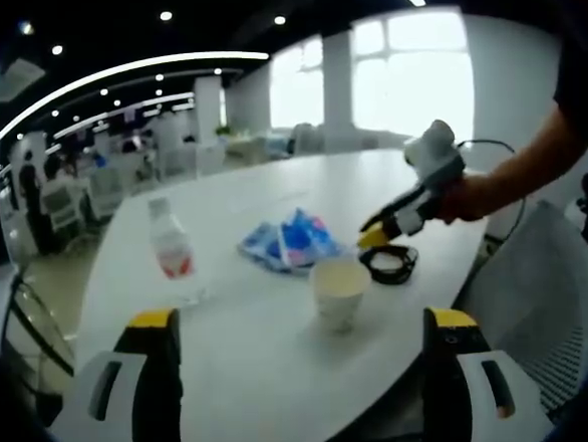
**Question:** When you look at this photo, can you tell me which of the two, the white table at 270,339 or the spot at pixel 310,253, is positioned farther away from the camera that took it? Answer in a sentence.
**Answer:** Of the white table at 270,339 and the spot at pixel 310,253, the camera is farther from the spot at pixel 310,253.

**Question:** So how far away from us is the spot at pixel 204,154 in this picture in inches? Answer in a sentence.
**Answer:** The distance between the lens and the spot at pixel 204,154 is 114 inches.

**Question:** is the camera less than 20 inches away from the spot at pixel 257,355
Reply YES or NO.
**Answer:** YES

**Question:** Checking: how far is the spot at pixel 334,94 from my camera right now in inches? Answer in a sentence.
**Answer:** The camera is separated from the spot at pixel 334,94 by 113 inches.

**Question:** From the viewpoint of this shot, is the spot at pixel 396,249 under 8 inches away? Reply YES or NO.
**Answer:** NO

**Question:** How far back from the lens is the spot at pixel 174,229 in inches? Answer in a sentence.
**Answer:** From where the picture was taken, the spot at pixel 174,229 is about 10 inches away.

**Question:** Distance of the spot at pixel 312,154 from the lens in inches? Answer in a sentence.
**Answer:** The camera sees the spot at pixel 312,154 at a depth of 101 inches.

